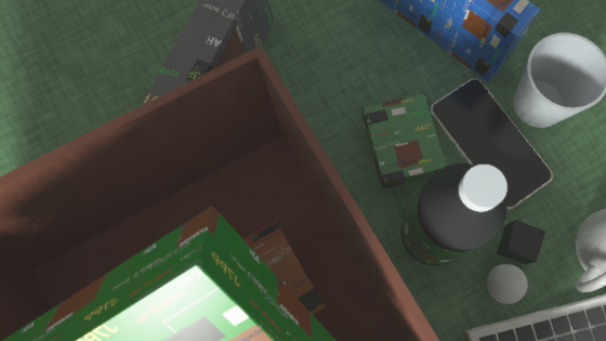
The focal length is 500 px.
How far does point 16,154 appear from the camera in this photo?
0.573 m

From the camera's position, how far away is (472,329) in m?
0.469

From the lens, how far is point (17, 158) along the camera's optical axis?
1.876 ft

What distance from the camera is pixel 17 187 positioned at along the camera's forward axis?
0.391 meters

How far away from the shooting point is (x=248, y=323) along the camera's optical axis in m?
0.254

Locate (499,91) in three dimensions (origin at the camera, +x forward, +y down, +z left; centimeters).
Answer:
(55.1, -9.0, -22.4)

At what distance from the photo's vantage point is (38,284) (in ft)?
1.729

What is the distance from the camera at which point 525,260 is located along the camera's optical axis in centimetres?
47.6

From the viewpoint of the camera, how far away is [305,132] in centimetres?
37.3

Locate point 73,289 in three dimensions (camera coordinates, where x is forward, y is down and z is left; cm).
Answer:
(52.4, 12.0, 22.7)

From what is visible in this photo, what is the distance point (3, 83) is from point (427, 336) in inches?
20.88

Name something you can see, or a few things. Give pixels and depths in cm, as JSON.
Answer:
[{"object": "box", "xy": [403, 140], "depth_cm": 51.4}, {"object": "block", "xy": [521, 243], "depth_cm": 46.9}, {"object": "ball", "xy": [506, 284], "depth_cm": 45.3}, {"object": "phone", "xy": [490, 139], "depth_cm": 52.7}]
